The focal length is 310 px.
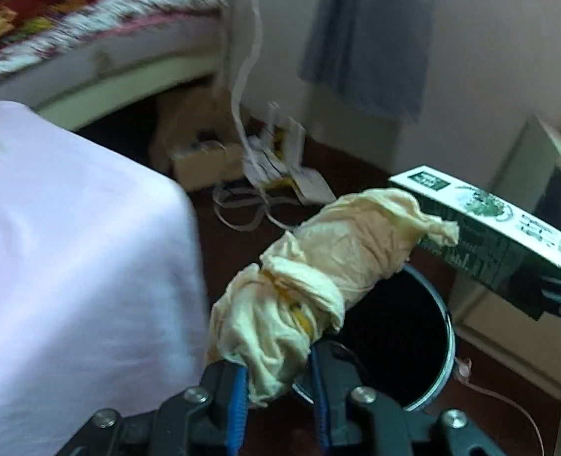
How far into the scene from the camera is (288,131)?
85.9 centimetres

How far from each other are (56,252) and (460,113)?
0.847m

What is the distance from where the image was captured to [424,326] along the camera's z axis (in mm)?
382

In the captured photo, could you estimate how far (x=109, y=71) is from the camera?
58.6 cm

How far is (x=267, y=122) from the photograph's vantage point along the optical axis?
978 mm

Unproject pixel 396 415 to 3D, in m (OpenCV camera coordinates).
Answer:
(0.029, 0.046, 0.061)

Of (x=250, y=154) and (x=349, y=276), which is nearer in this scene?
(x=349, y=276)

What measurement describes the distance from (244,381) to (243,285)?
0.039 m

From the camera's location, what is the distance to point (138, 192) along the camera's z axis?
0.155 metres

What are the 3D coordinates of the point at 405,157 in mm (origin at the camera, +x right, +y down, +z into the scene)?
(363, -214, 823)

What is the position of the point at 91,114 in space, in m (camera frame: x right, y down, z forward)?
(-0.465, -0.296, 0.612)

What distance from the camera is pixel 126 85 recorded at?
0.659 meters

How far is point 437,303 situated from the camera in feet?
1.174

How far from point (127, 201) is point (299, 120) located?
89.0cm

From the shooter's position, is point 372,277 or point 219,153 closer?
point 372,277

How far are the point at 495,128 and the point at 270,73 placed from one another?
69.3 centimetres

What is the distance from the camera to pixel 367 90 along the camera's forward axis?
1.940ft

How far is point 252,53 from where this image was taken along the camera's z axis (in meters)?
0.879

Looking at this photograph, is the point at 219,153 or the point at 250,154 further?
the point at 250,154

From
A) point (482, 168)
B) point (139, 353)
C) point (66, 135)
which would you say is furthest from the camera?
point (482, 168)

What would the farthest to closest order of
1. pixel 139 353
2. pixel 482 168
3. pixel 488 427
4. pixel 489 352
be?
pixel 482 168, pixel 489 352, pixel 488 427, pixel 139 353

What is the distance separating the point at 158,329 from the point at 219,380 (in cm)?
10.8

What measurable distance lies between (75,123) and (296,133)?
0.591 metres
